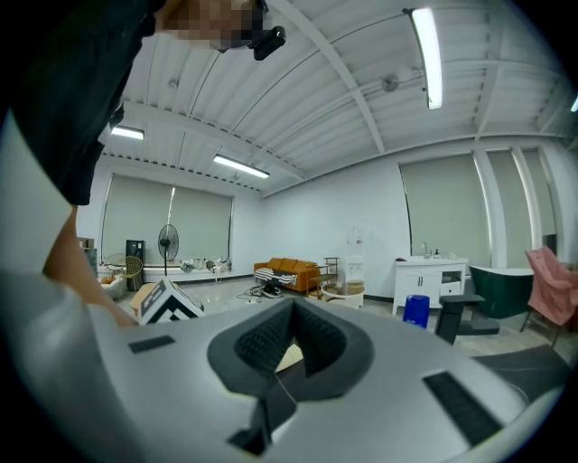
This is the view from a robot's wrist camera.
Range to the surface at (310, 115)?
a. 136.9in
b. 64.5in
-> b
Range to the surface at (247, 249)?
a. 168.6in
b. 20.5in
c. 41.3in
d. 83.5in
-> a
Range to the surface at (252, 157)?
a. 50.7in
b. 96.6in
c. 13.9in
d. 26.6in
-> b
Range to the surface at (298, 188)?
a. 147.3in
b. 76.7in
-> a
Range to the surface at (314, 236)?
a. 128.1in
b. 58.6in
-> a
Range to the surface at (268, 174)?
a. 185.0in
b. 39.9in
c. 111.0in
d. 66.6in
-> c
